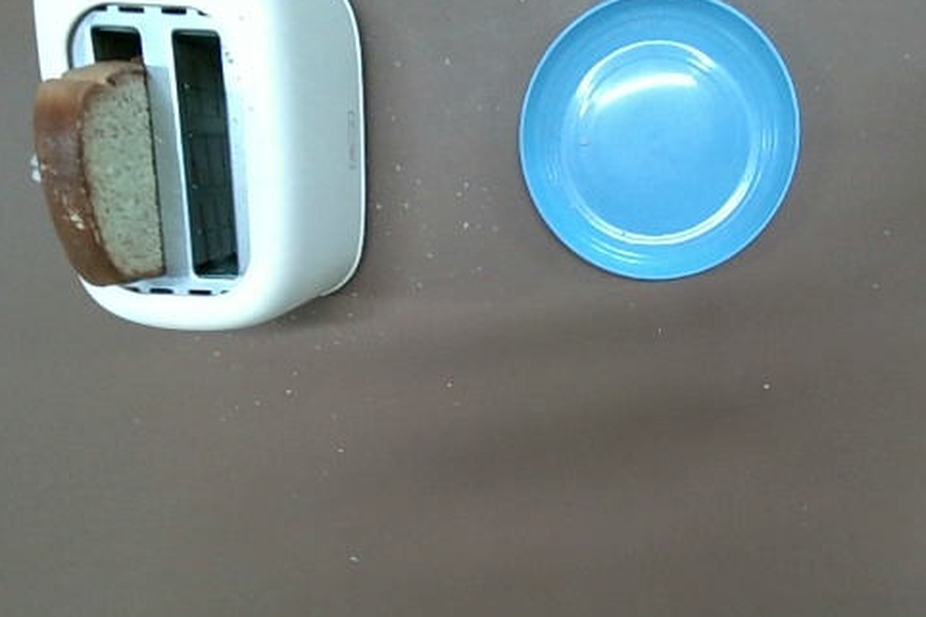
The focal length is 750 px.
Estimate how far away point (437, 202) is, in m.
0.563
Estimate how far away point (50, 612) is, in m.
0.662
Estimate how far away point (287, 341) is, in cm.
59.2
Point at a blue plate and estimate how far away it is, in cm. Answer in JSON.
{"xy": [661, 110], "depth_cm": 53.7}
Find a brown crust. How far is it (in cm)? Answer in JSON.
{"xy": [64, 95], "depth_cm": 33.4}
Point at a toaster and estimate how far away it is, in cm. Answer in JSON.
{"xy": [243, 33], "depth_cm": 38.1}
